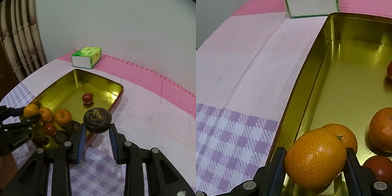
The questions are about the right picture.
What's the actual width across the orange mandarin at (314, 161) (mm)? Probably around 39 mm.
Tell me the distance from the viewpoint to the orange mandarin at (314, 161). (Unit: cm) It's roughly 9.5 cm from the lens.
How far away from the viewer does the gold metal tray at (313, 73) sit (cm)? I'd say 19.6 cm.
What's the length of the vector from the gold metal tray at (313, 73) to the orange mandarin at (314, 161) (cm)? Somewhere around 12.2 cm.
